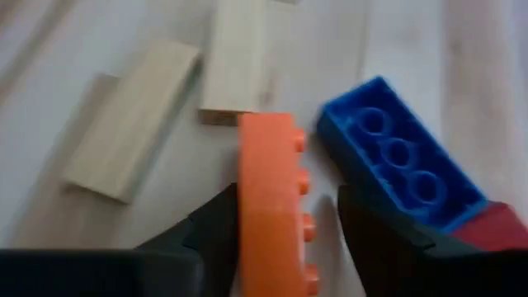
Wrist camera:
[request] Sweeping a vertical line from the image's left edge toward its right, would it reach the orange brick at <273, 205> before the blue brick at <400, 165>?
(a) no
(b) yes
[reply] b
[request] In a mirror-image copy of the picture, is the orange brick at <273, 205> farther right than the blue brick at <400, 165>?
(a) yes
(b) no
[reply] a
